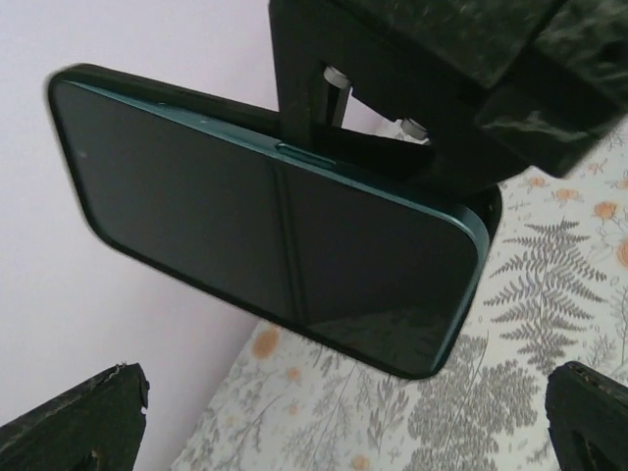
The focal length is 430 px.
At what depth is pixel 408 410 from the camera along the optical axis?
15.01 inches

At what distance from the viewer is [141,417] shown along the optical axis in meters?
0.097

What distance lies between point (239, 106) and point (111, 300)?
14.67 inches

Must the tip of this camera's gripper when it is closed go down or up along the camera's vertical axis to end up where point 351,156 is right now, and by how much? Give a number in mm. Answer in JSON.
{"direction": "up", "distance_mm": 56}

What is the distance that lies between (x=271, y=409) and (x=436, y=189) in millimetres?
425

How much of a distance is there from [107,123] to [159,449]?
0.476 meters

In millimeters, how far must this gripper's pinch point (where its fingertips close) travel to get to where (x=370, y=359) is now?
55

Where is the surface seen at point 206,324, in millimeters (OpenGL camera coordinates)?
(-128, -107, -519)

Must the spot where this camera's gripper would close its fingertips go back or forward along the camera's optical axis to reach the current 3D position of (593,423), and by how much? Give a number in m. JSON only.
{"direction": "back", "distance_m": 0.020}

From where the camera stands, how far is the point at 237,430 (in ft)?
1.571

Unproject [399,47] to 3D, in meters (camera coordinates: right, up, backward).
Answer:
(0.017, 0.037, -0.082)

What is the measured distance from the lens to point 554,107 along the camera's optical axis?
62 mm

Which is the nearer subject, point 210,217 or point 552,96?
point 552,96

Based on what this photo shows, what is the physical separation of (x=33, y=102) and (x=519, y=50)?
1.353ft

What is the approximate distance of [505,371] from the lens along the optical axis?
353 millimetres

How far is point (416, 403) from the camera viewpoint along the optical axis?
0.381 metres

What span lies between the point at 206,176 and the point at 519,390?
324mm

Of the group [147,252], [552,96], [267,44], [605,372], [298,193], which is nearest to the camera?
[552,96]

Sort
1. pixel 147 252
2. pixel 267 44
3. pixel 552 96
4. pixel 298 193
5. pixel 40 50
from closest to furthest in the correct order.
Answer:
pixel 552 96, pixel 298 193, pixel 147 252, pixel 40 50, pixel 267 44

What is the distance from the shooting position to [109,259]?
42.7 cm

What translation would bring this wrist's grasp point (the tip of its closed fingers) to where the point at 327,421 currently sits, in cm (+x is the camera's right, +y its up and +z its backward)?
(0.6, -15.1, -32.7)

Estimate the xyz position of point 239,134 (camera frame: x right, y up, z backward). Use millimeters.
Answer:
(-20, 28, -118)

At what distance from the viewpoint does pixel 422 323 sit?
0.124 m

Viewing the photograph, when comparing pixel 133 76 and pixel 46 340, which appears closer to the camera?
pixel 133 76

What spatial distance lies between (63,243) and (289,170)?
1.186 feet

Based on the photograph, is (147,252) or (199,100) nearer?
(199,100)

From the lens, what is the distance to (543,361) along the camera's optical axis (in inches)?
13.38
